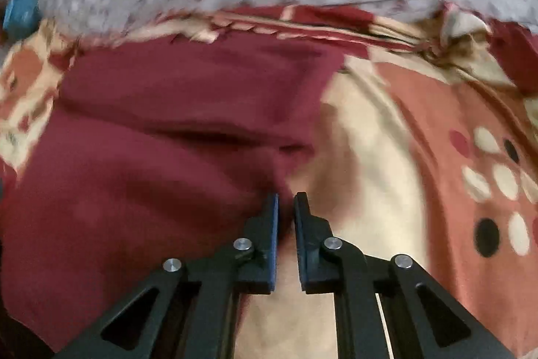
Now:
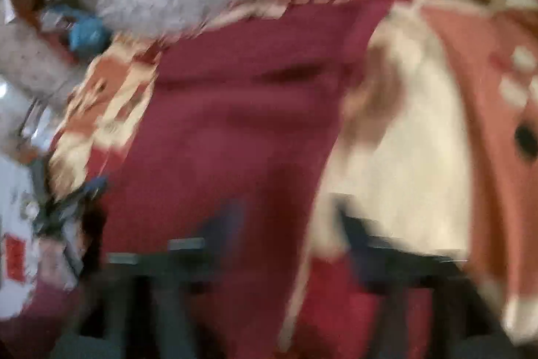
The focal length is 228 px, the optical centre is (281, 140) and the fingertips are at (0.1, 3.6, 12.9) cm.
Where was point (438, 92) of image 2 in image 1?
[397, 179]
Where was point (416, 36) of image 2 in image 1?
[372, 101]
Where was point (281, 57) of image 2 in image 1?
[206, 100]
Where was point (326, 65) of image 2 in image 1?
[260, 125]
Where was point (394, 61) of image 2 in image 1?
[346, 130]
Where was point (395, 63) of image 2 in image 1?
[348, 134]
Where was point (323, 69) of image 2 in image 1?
[256, 131]
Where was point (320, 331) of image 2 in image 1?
out of view
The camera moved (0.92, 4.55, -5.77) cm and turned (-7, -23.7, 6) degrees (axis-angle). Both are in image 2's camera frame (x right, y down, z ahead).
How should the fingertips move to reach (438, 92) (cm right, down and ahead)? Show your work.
Same point in image 1: (397, 179)
Lens distortion: too large to triangulate
Estimated depth ≈ 17.6 cm
Right of the camera ≈ 15.0 cm
Down from the camera ≈ -4.6 cm
From the fingertips = (right, down, depth) − fingertips = (15.0, -4.6, 17.6) − (0.1, 3.6, 12.9) = (14.9, -8.2, 4.7) cm
Would closing now pinch that exact spot? no
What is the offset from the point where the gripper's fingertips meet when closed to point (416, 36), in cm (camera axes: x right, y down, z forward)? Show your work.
Same point in image 1: (372, 101)
Lens distortion: too large to triangulate
Estimated depth ≈ 22.1 cm
Right of the camera ≈ 16.6 cm
Down from the camera ≈ -12.8 cm
From the fingertips = (right, down, depth) − fingertips = (16.6, -12.8, 22.1) − (0.1, 3.6, 12.9) = (16.5, -16.4, 9.2) cm
Would closing now pinch that exact spot? no
